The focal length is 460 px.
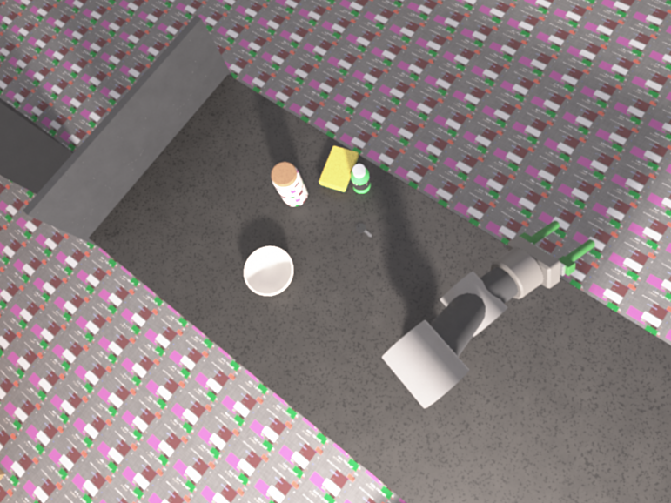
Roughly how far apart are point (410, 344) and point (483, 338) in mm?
547

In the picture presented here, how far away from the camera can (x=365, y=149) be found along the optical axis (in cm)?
213.8

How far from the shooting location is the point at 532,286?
2.466ft

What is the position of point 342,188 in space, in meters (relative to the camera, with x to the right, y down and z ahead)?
(0.017, -0.160, 1.151)

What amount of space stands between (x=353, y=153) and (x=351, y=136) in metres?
1.037

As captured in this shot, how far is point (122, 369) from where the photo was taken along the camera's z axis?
2.000 meters

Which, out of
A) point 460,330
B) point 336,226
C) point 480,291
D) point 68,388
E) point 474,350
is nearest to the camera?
point 460,330

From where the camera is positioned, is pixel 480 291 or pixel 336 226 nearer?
pixel 480 291

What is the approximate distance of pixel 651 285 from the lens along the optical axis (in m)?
1.817

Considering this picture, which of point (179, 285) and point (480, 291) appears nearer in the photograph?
point (480, 291)

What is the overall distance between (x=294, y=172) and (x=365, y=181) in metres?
0.174

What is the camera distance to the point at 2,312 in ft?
7.052

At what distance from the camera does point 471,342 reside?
3.395 feet

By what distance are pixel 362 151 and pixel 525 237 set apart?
55.41 inches

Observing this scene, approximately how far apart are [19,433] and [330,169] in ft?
6.176

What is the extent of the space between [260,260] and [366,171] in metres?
0.342

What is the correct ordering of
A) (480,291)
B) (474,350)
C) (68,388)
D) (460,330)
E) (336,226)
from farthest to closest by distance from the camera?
1. (68,388)
2. (336,226)
3. (474,350)
4. (480,291)
5. (460,330)

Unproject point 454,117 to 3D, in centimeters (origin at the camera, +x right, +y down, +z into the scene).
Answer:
(55.5, -62.7, 212.3)

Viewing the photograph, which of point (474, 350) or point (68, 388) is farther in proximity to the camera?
point (68, 388)

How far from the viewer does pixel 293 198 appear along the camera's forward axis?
1128mm

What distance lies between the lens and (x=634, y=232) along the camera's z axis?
187.9 cm

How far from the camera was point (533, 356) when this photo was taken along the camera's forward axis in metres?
1.010

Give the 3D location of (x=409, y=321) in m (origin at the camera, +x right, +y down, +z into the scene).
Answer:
(0.173, 0.164, 1.065)
